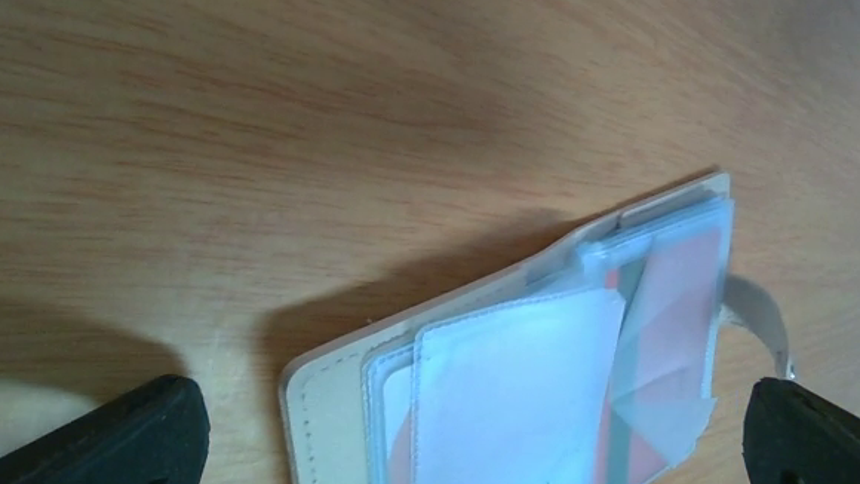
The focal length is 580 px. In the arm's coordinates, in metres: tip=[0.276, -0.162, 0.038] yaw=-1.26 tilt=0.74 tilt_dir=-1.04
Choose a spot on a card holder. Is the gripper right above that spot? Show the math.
Card holder: pixel (426, 432)
Going straight down, the gripper lands at: (391, 350)
Error right in the image ≈ 0.007 m
Error up in the image ≈ -0.023 m
Image right, in the arm's axes = (cos(yaw), sin(yaw)) = (cos(-1.26), sin(-1.26)) = (0.306, -0.952)
Image up, in the arm's axes = (-sin(yaw), cos(yaw)) = (0.952, 0.306)
Move = error right × image right + error up × image up = 0.007 × (0.306, -0.952) + (-0.023) × (0.952, 0.306) = (-0.020, -0.014) m
Goal = tip + move = (0.276, -0.162) + (-0.020, -0.014) = (0.256, -0.176) m
Length of the move = √((-0.020)² + (-0.014)²) = 0.024 m
Lined up (within 0.02 m)? 0.024 ≥ 0.02, so no
